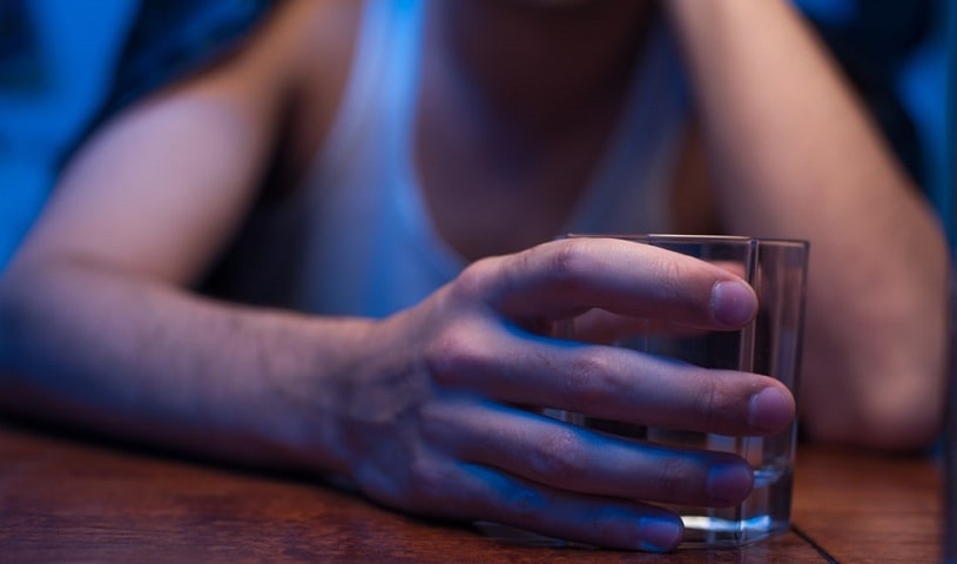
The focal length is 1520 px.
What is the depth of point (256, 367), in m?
0.573
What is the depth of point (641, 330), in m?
0.457
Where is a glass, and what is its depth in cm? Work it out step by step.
Position in the image: (742, 356)
Opposite edges: (726, 544), (740, 239)
Span in the image = √((740 - 726)² + (544 - 239)²) = 305 px
True span ≈ 9.3 cm
Depth = focal length × true span / span in the image = 1520 × 9.3 / 305 = 46.3 cm
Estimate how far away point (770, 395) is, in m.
0.437
